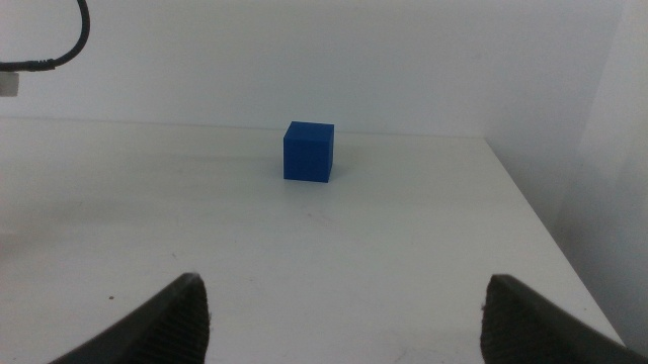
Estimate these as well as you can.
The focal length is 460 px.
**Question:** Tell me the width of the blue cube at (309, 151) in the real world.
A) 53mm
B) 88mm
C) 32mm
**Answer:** A)

